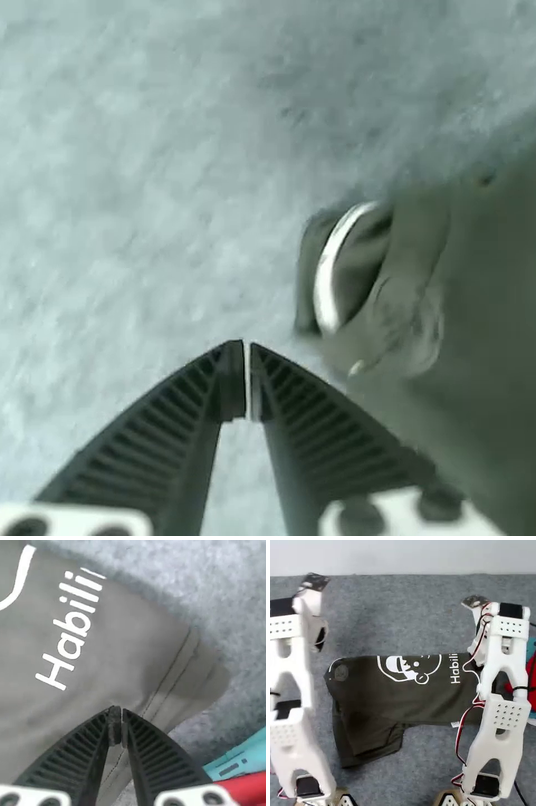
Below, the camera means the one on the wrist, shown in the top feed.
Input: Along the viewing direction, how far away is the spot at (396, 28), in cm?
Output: That's 17.7 cm.
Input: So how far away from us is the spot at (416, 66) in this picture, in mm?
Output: It's 179 mm away.
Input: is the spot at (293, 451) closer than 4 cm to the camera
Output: no
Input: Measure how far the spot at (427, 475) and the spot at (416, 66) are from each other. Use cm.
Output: My estimate is 14.4 cm.
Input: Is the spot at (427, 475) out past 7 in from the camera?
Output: no
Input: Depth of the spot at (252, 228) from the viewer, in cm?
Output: Its depth is about 19.6 cm.
